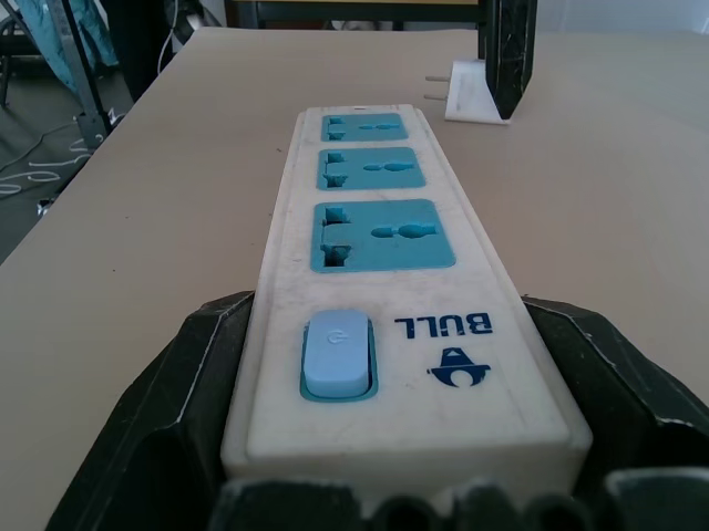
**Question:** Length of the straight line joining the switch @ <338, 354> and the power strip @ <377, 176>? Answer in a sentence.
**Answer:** The distance is about 3.1 inches.

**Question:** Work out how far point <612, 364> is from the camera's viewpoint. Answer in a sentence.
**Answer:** It's 2.5 inches away.

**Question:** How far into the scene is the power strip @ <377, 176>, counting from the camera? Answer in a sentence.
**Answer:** I'd say 5.4 inches.

